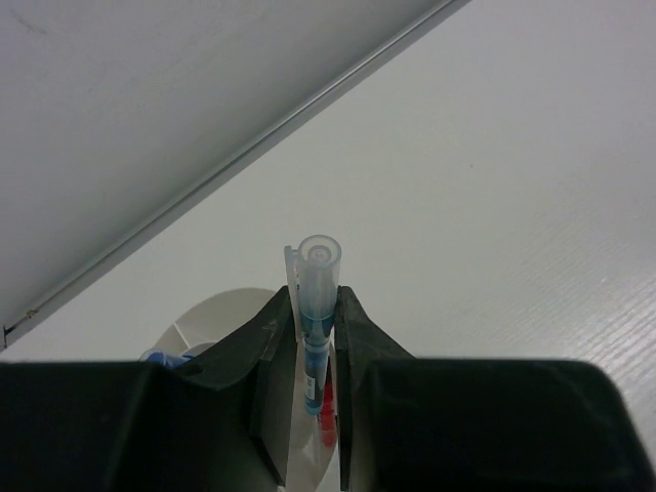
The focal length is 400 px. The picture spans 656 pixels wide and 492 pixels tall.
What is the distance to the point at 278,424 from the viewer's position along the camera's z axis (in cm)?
9.0

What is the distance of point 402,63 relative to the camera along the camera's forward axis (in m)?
0.45

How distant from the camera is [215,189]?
0.46 metres

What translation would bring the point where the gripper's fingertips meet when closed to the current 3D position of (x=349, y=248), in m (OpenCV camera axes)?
(0.022, -0.019, 0.213)

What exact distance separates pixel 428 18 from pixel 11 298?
611 mm

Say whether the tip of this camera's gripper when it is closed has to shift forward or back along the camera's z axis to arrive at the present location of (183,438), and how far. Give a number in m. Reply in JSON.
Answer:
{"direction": "back", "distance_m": 0.105}

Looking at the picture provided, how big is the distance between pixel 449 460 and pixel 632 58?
0.47m

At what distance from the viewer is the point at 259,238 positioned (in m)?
0.40

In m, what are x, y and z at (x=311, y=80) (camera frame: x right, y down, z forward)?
(-0.024, -0.211, 0.494)

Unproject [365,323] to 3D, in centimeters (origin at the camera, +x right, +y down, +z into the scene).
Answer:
(0.9, 1.9, 10.3)

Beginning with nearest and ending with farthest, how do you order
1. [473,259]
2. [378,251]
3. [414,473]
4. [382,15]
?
[414,473] → [473,259] → [378,251] → [382,15]

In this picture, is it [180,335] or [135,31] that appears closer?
[180,335]

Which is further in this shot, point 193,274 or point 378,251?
point 193,274

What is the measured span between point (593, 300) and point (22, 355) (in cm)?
54.7

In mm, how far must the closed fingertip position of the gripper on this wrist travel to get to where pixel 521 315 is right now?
204

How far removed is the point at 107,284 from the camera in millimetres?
438

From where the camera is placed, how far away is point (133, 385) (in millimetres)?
34

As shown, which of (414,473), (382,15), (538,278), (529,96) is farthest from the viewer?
(382,15)

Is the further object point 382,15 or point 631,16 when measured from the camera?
point 382,15

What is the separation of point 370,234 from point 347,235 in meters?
0.02

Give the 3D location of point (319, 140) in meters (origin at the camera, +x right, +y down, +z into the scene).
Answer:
(-0.013, -0.120, 0.435)

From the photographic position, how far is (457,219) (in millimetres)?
341

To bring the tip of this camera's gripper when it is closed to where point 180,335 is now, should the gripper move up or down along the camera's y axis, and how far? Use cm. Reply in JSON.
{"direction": "down", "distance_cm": 3.9}

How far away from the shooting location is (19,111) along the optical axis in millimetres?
365

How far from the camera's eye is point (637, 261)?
0.28 metres

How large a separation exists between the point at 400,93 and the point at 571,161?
0.610 ft

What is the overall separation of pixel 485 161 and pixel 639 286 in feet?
0.51
